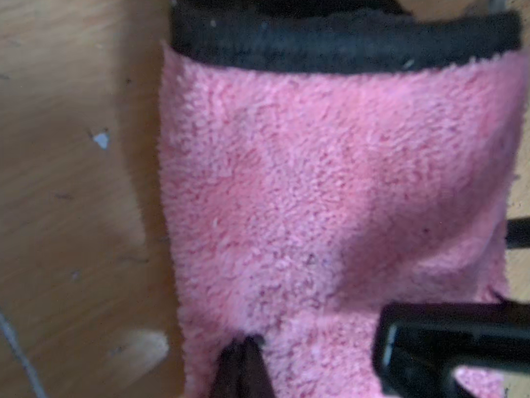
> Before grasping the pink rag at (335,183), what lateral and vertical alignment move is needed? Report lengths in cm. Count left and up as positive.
(-2.5, 4.9)
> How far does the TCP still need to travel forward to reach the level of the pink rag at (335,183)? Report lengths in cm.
1.1
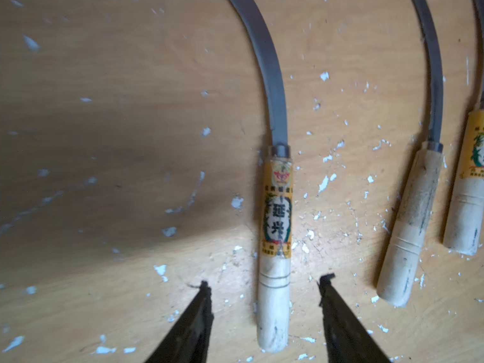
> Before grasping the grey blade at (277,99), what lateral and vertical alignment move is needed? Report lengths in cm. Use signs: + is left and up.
(-1.1, 6.3)
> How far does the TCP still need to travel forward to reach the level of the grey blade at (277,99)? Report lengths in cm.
10.6
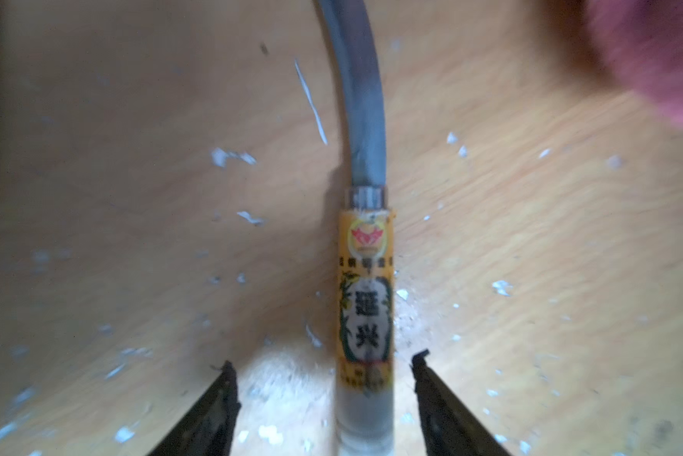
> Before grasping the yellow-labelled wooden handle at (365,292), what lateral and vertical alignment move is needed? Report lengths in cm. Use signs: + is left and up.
(-1.5, 2.9)
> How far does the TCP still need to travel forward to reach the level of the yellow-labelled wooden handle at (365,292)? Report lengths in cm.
1.1
